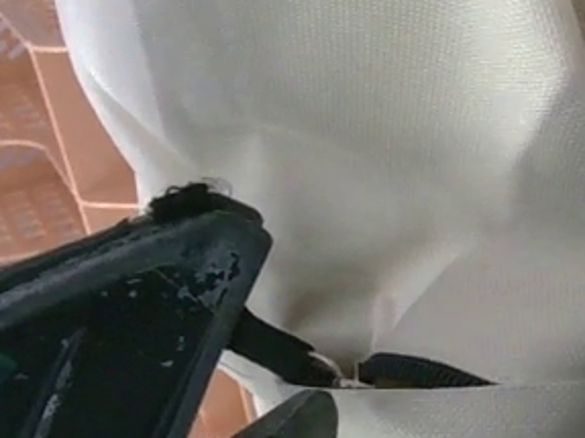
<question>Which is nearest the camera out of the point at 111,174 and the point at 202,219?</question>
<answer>The point at 202,219.</answer>
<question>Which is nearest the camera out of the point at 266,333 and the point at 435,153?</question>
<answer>The point at 435,153.</answer>
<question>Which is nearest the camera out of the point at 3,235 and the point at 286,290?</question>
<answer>The point at 286,290.</answer>
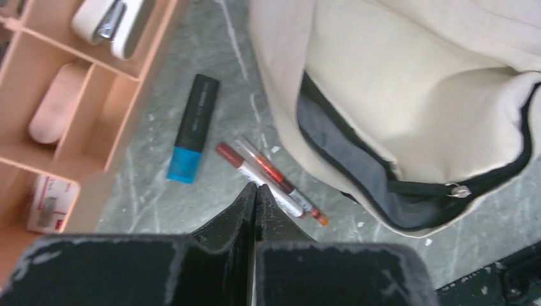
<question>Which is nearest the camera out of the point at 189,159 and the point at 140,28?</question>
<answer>The point at 140,28.</answer>
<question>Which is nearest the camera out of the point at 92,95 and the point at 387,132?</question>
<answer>The point at 92,95.</answer>
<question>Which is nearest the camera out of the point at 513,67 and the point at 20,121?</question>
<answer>The point at 20,121.</answer>
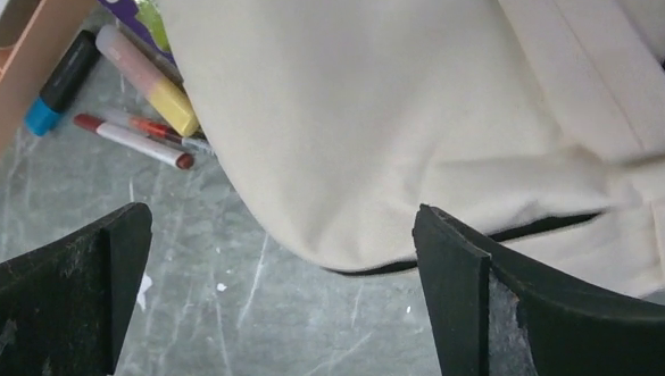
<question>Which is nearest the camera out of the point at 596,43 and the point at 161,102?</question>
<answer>The point at 596,43.</answer>
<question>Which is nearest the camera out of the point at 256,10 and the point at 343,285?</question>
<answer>The point at 256,10.</answer>
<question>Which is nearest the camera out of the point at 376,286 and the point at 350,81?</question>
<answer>The point at 350,81.</answer>
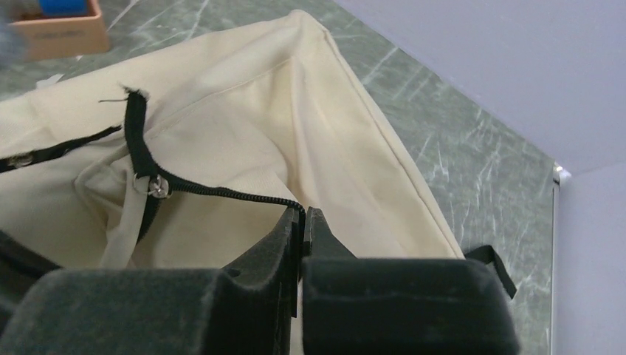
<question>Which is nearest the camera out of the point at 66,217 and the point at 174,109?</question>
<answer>The point at 66,217.</answer>
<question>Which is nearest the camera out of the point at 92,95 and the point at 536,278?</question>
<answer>The point at 92,95.</answer>
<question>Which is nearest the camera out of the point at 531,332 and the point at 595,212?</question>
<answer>The point at 531,332.</answer>
